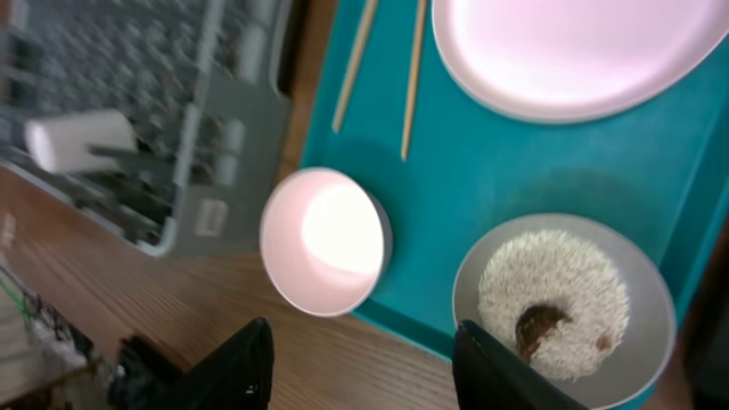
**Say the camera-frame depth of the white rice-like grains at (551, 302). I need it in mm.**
It's about 252 millimeters away.

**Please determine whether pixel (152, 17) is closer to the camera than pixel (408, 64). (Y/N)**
N

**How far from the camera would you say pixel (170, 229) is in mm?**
That's 309 millimeters.

